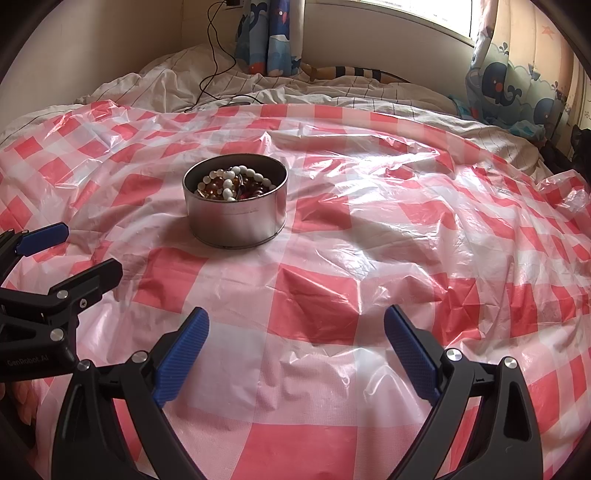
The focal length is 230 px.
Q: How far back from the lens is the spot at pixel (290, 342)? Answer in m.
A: 0.126
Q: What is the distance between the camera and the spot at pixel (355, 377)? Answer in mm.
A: 115
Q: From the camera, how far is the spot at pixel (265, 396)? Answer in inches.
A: 4.2
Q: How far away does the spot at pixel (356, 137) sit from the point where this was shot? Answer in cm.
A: 32.7
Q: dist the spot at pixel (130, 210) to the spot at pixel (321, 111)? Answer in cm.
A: 38.8
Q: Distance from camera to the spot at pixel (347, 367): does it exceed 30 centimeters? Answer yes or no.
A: no
